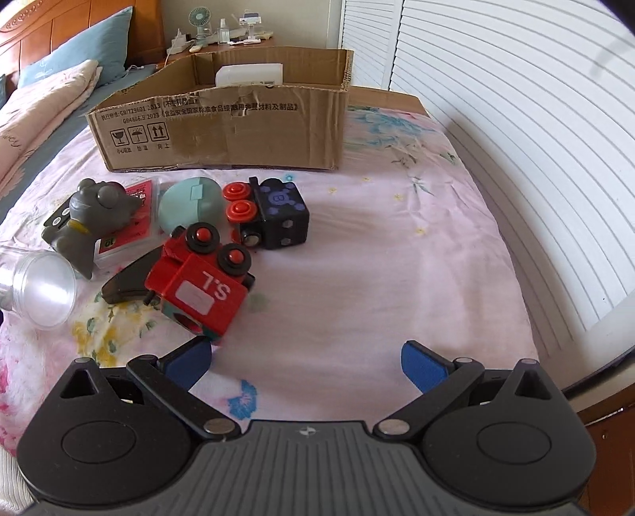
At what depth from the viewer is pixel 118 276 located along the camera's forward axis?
0.545ft

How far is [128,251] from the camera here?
0.185m

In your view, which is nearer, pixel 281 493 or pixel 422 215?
pixel 281 493

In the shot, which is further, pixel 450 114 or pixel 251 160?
pixel 450 114

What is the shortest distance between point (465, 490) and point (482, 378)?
0.051 meters

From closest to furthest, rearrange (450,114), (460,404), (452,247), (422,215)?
(460,404), (452,247), (422,215), (450,114)

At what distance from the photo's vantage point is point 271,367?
14.8 cm

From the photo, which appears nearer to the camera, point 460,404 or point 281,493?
point 281,493

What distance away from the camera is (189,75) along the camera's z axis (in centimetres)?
36.1

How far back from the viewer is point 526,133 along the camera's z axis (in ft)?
0.935

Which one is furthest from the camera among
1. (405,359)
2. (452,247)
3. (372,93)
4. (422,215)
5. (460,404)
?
(372,93)

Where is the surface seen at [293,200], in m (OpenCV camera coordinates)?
(-0.008, -0.046, 0.186)

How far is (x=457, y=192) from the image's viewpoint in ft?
0.776

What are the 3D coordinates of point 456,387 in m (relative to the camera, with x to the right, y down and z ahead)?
(0.042, 0.032, 0.071)

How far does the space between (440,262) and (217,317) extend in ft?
0.485

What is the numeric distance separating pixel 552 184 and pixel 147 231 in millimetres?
433

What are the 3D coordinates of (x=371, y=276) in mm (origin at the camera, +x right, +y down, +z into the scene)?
(40, 3, 183)

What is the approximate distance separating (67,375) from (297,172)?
0.744 ft

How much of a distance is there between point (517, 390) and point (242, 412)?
12.0cm

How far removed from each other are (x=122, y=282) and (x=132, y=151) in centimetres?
15.5

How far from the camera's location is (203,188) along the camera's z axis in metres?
0.203

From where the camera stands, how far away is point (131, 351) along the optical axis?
14.8cm

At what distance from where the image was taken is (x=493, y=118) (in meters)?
0.341
